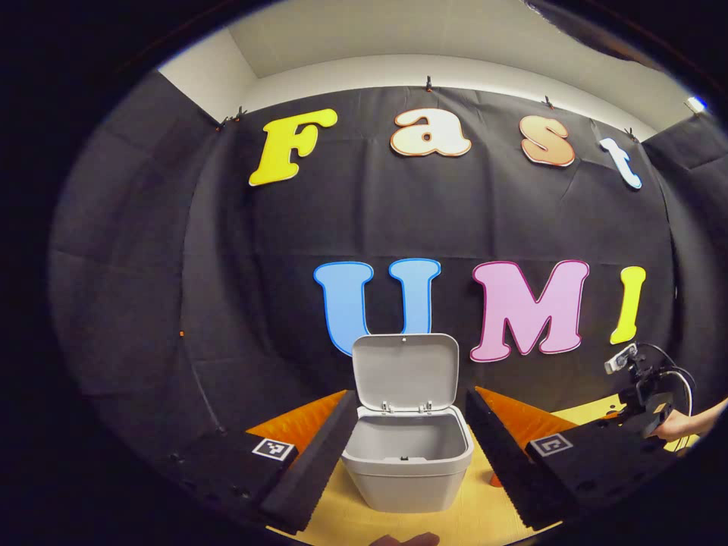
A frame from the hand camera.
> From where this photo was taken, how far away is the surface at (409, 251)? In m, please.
0.620
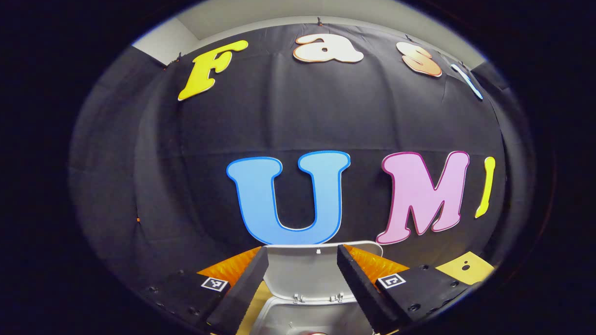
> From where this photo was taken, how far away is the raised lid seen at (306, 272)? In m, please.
0.198
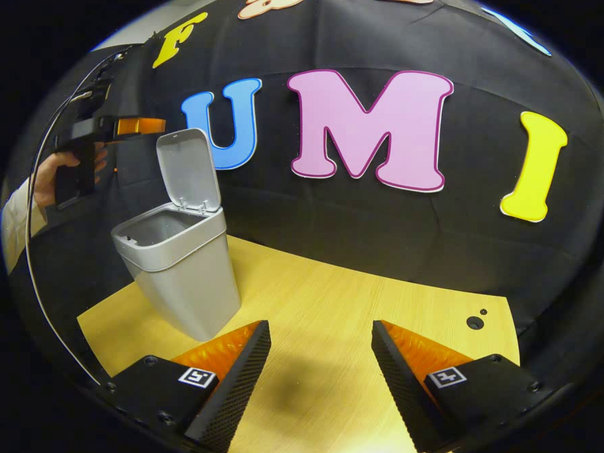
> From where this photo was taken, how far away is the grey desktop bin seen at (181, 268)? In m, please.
0.362
